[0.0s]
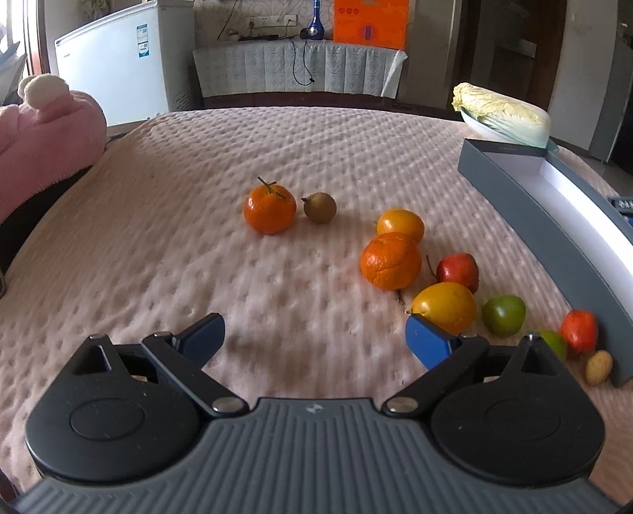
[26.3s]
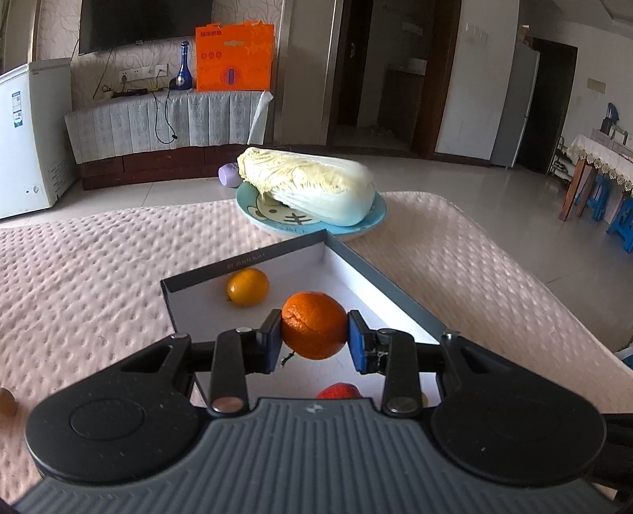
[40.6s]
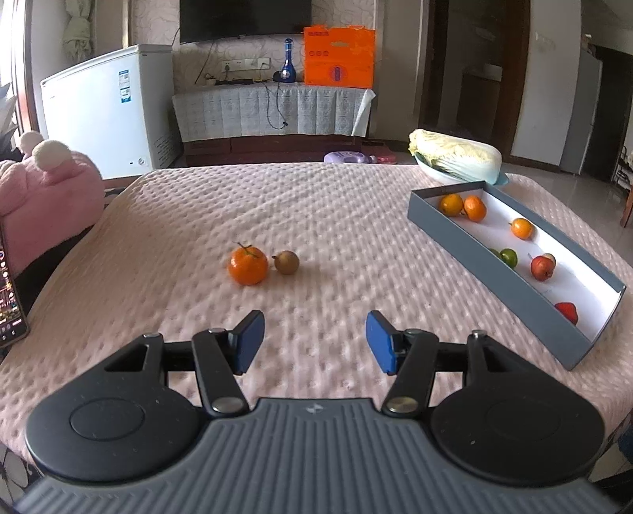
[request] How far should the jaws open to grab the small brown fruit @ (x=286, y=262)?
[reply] 2.6 centimeters
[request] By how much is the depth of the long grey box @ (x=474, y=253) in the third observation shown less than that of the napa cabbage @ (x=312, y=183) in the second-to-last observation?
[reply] 5.6 centimeters
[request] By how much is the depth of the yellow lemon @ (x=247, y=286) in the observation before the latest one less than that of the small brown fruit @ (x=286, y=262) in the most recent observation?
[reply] 4.7 centimeters
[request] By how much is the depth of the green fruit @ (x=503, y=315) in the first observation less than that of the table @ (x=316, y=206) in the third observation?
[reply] 27.4 centimeters
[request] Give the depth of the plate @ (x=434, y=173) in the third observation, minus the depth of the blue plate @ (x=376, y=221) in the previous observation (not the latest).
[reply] 12.0 centimeters
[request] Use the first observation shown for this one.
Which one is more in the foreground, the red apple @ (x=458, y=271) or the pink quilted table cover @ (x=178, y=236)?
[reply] the red apple
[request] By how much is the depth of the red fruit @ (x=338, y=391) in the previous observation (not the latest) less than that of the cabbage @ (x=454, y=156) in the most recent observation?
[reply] 33.2 centimeters
